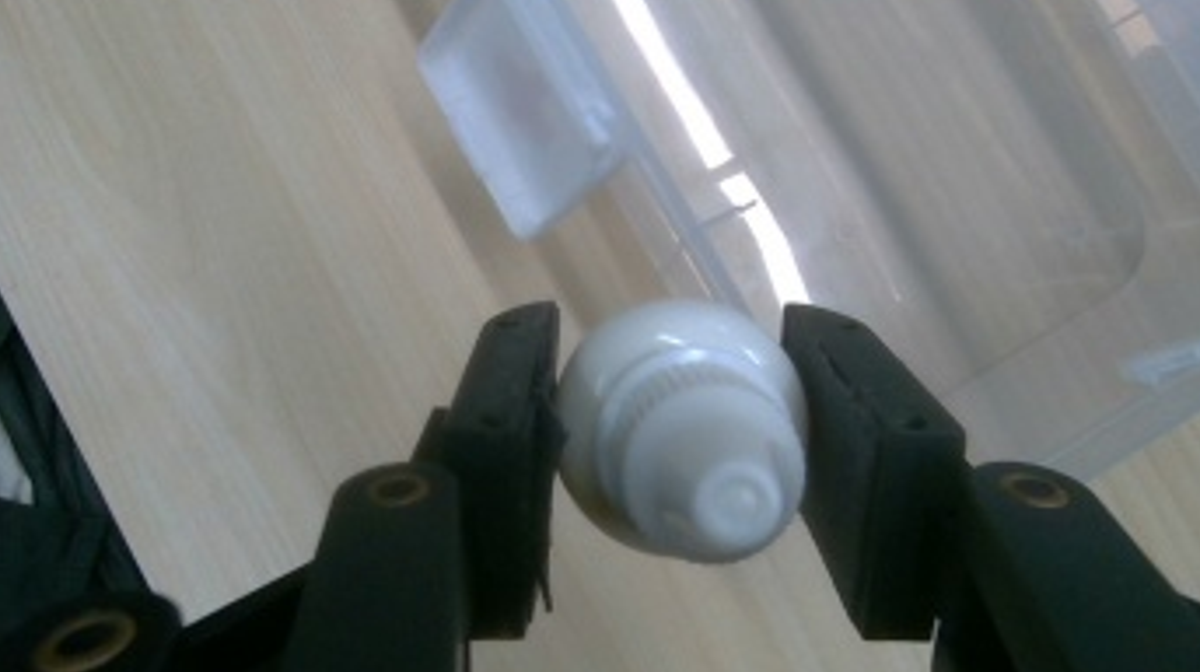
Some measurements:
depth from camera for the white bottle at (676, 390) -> 0.079 m.
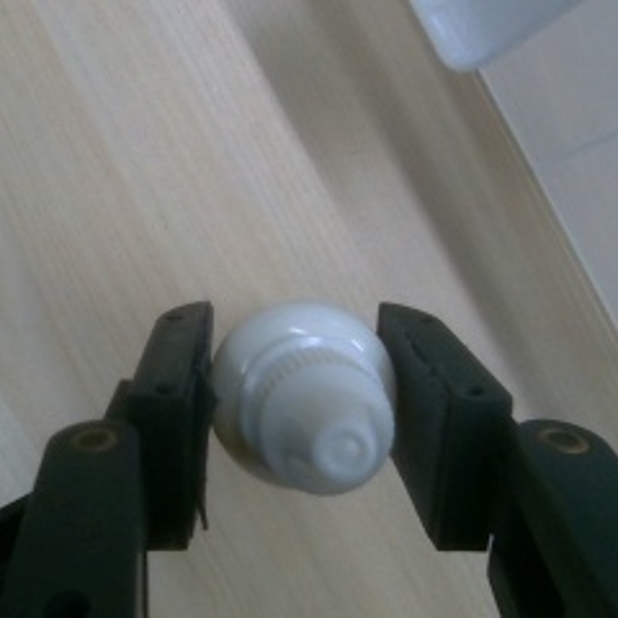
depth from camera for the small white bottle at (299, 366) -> 0.079 m.
